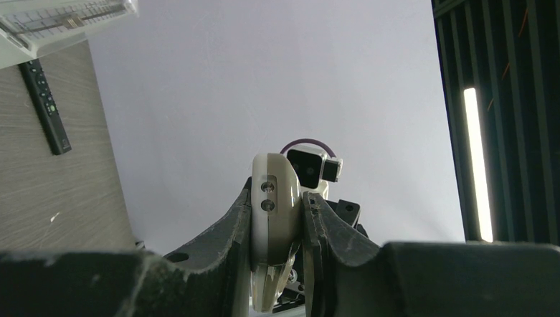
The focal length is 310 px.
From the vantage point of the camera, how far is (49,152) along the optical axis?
1.595 ft

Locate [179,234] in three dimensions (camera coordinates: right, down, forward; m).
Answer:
(-0.260, 0.198, 0.809)

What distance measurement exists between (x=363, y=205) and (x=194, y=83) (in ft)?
1.864

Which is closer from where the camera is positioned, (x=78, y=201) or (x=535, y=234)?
(x=78, y=201)

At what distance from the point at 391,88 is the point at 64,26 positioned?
77.2cm

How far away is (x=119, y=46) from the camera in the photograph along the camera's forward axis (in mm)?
764

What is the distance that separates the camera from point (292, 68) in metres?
0.833

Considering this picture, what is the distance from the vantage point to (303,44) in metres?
0.835

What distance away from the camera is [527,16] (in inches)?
77.53

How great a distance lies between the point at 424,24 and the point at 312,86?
1.275 ft

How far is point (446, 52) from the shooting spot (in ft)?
8.515

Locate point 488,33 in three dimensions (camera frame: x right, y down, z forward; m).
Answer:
(1.490, -0.893, 2.144)

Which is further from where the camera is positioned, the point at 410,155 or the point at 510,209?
the point at 510,209

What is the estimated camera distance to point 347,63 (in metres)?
0.856

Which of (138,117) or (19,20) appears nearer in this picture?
(19,20)

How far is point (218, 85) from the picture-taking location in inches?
31.74

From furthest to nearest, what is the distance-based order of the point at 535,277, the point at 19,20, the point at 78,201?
the point at 78,201 → the point at 19,20 → the point at 535,277

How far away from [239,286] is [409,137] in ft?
2.970

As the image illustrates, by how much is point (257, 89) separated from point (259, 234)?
0.737 metres

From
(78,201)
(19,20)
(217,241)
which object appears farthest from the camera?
(78,201)

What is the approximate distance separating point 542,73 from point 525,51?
8.84 inches

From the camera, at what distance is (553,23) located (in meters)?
1.878

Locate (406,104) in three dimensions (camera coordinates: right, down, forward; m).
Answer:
(0.368, -0.158, 0.889)
